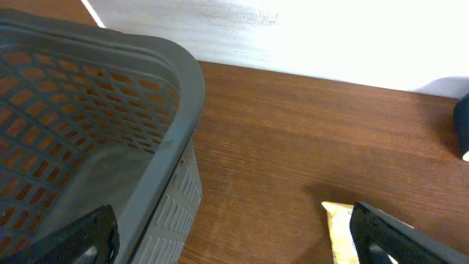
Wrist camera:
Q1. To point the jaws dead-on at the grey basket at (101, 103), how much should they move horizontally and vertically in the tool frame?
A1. left 0.183 metres and down 0.034 metres

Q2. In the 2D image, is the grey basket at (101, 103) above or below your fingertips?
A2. above

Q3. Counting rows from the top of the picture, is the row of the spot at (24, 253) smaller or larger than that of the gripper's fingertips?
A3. larger

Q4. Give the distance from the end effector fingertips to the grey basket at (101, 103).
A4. 0.301 metres

